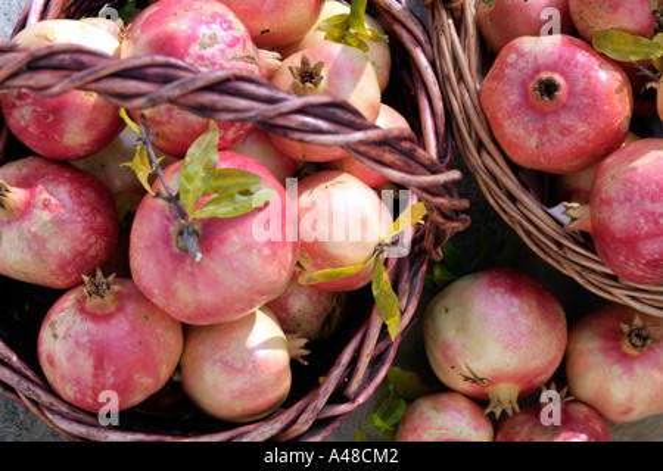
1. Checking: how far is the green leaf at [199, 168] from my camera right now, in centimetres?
About 46.6cm.
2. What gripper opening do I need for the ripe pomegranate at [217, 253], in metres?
About 0.092m.
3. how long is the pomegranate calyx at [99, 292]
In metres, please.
About 0.026m.
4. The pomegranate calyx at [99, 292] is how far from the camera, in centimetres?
About 51.1cm.
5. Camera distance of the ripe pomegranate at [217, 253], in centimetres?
About 48.6cm.
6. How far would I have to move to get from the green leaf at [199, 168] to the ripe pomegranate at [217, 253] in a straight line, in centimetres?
About 5.0cm.
